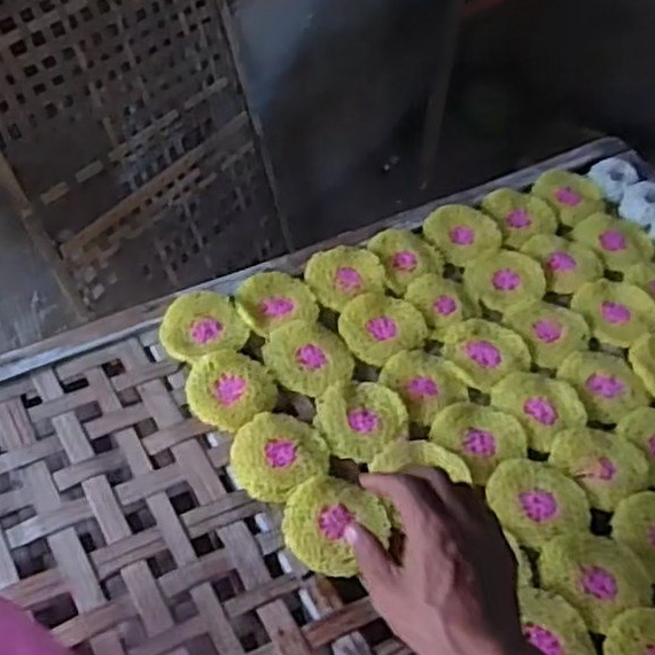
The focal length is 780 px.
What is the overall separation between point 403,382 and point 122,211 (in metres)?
0.842

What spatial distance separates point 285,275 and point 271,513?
0.244 m

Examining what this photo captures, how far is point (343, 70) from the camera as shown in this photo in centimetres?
201.5

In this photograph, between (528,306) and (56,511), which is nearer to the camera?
(56,511)

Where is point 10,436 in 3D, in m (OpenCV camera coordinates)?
(-0.267, 0.092, 0.629)

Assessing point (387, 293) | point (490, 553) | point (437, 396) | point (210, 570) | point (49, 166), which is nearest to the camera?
point (490, 553)

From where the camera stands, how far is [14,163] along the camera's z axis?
116.6cm

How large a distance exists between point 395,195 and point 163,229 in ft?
3.463

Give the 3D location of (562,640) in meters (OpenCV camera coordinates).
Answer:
(0.160, 0.218, 0.578)

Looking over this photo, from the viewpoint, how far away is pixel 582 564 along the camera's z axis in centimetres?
62.4

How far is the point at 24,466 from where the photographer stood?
611 mm

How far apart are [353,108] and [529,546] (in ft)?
5.448

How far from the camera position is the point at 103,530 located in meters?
0.588

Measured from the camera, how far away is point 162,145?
1.433 m

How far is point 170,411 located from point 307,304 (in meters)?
0.176

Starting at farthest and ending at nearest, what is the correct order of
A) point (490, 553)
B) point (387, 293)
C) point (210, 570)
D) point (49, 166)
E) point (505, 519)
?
point (49, 166) → point (387, 293) → point (505, 519) → point (210, 570) → point (490, 553)

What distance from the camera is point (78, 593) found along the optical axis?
54.9 cm

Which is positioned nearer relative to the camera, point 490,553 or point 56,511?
point 490,553

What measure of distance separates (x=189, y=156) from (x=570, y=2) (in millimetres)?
1244

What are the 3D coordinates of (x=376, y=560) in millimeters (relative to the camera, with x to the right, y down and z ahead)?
(30, 152, 523)

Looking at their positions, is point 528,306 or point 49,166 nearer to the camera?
point 528,306

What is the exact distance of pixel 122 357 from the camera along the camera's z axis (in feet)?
2.262

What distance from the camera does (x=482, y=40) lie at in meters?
2.434
